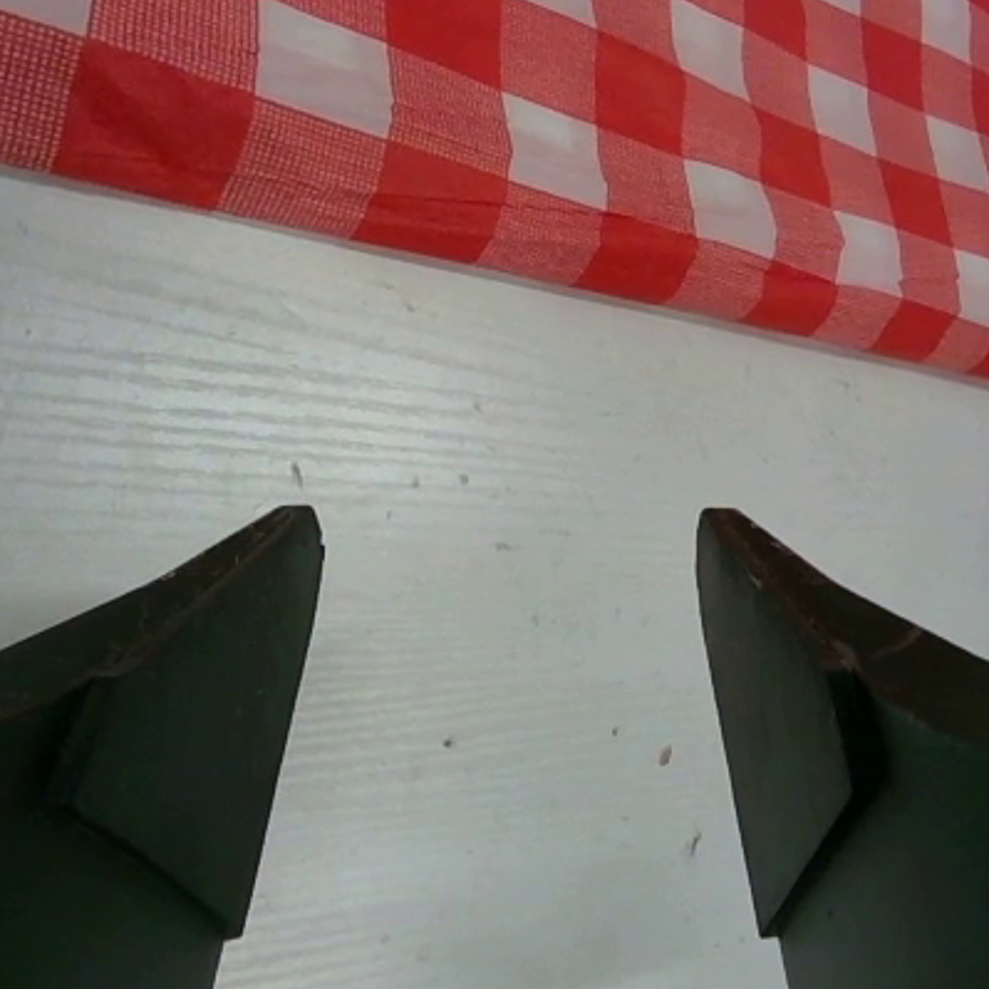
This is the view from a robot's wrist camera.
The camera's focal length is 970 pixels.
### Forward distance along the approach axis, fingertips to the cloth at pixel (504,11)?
15.8cm

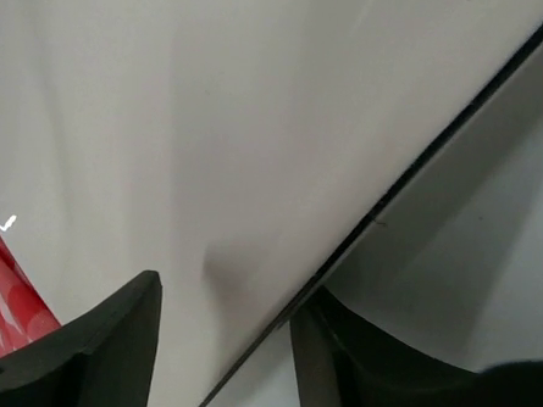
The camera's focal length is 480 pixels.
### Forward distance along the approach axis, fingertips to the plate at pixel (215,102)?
4.2cm

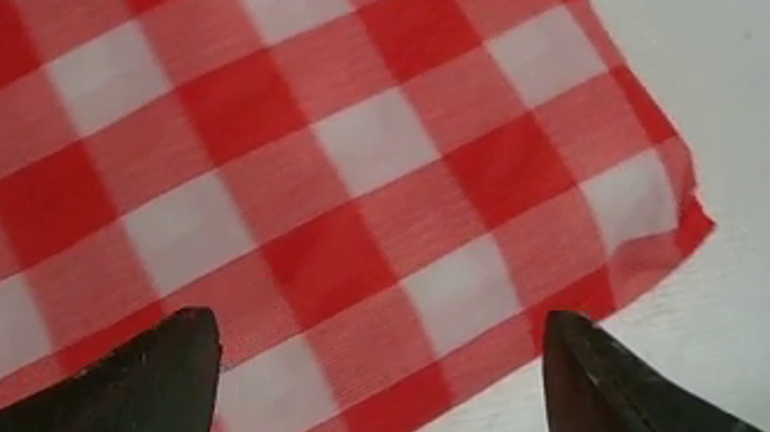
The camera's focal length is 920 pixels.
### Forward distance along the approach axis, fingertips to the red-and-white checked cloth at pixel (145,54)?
15.5cm

